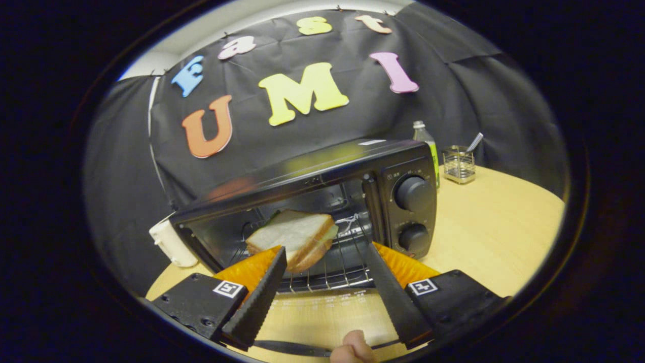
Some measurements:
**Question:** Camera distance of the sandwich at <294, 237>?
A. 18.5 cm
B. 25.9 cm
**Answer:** A

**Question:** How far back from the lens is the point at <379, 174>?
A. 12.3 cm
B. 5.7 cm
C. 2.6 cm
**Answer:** A

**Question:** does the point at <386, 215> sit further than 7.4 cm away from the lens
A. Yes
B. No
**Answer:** A

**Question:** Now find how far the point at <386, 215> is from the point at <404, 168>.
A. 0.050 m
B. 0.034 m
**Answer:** A

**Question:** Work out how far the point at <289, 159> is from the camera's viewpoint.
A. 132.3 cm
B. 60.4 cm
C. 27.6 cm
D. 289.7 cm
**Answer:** B

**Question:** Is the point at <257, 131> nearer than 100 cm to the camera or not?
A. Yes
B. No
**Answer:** A

